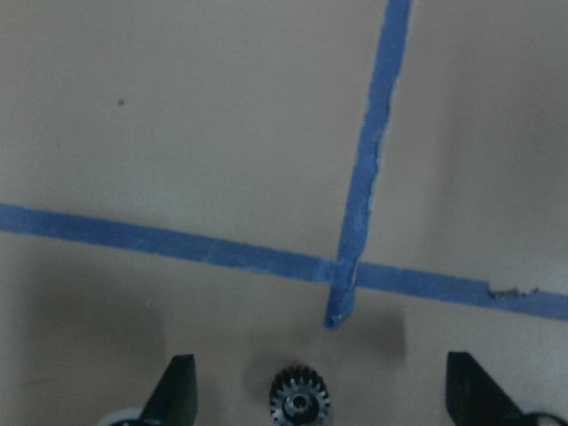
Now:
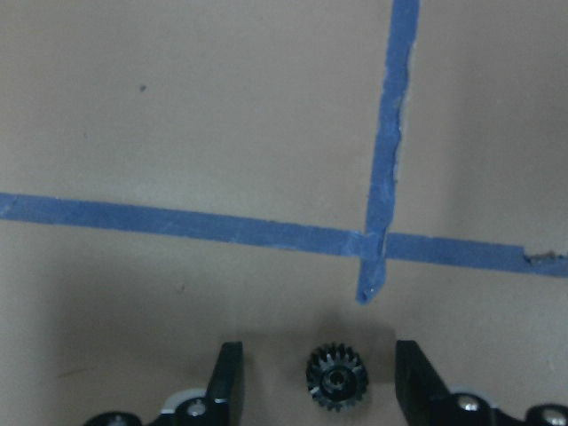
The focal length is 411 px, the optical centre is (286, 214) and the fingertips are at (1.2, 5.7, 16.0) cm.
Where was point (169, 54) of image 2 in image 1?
[151, 70]
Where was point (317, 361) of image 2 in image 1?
[281, 384]
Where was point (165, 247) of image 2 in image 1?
[135, 263]
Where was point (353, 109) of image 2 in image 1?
[333, 139]
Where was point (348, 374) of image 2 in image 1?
[311, 399]
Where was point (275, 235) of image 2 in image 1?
[247, 258]
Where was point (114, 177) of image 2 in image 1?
[87, 191]
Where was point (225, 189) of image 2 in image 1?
[200, 209]
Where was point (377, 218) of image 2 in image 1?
[349, 247]
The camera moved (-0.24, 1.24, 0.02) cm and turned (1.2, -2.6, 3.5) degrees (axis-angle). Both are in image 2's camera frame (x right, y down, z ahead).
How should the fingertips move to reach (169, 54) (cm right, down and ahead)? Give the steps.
In image 1: (151, 70)
Lens distortion: small
Without the rotation = (151, 70) rotated by (-1.2, 2.6, -3.5) degrees = (164, 89)
Shift in y = 89 - 54 = 35 px
Pixels from centre = 89 - 214 = -125 px
Depth = (focal length · move down - pixels from centre · move ahead) / shift = (411 · 1.24 - (-125) · 0.02) / 35 = (509.64 - (-2.5)) / 35 = 512.14 / 35 = 14.6 cm
Right of the camera = (x - centre x) · depth / focal length = (169 - 286) · 14.6 / 411 = -4.2 cm
Down from the camera = (y - centre y) · depth / focal length = (54 - 214) · 14.6 / 411 = -5.7 cm
From the fingertips = (right, down, depth) - fingertips = (-4.2, -5.7, 14.6) - (1.2, 5.7, 16.0) = (-5.4, -11.4, -1.4) cm
Would closing now pinch that exact spot? no
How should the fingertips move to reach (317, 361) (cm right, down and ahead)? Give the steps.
In image 1: (281, 384)
Lens distortion: small
Without the rotation = (281, 384) rotated by (-1.2, 2.6, -3.5) degrees = (310, 394)
Shift in y = 394 - 361 = 33 px
Pixels from centre = 394 - 214 = 180 px
Depth = (focal length · move down - pixels from centre · move ahead) / shift = (411 · 1.24 - 180 · 0.02) / 33 = (509.64 - 3.6) / 33 = 506.04 / 33 = 15.3 cm
Right of the camera = (x - centre x) · depth / focal length = (317 - 286) · 15.3 / 411 = 1.2 cm
Down from the camera = (y - centre y) · depth / focal length = (361 - 214) · 15.3 / 411 = 5.5 cm
From the fingertips = (right, down, depth) - fingertips = (1.2, 5.5, 15.3) - (1.2, 5.7, 16.0) = (0.0, -0.2, -0.7) cm
Would closing now pinch that exact spot? yes
